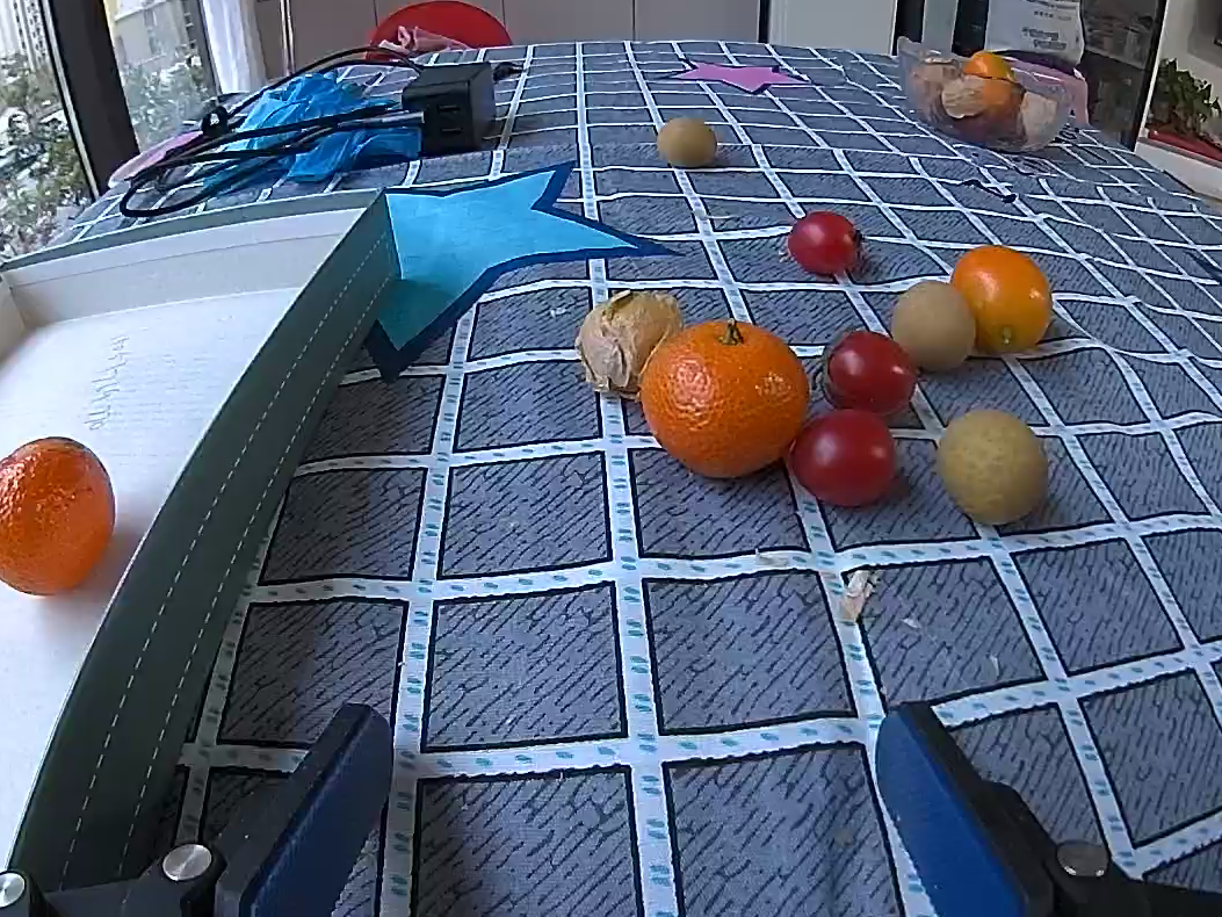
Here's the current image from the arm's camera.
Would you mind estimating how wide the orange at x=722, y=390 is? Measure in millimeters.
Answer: Approximately 36 millimeters.
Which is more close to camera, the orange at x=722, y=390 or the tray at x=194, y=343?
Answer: That's the orange.
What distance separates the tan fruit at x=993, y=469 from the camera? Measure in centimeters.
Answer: Estimated at 14.2 centimeters.
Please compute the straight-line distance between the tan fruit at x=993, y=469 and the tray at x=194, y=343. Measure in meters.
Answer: They're about 0.245 meters apart.
